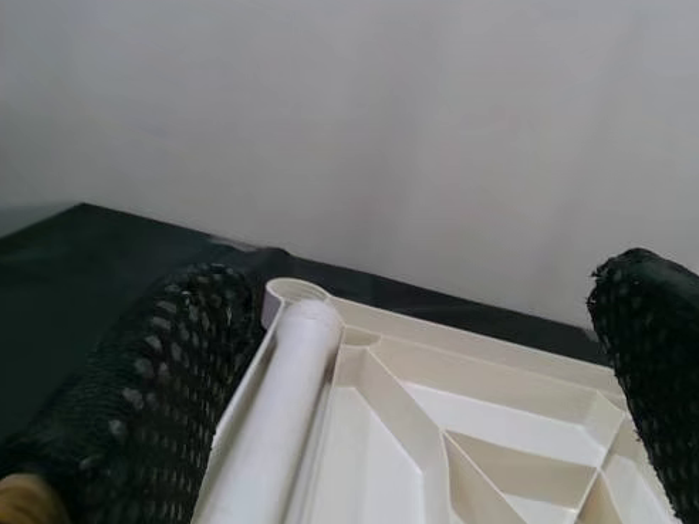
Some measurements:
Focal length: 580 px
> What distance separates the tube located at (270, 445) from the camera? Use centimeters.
26.6 centimeters
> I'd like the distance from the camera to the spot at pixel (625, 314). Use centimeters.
8.6 centimeters
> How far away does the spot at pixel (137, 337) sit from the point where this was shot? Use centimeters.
7.1 centimeters
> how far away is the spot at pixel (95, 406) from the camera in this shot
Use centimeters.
6.2 centimeters
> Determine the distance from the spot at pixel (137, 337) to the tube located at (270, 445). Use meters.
0.209 meters
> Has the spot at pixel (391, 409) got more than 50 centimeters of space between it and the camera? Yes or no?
no
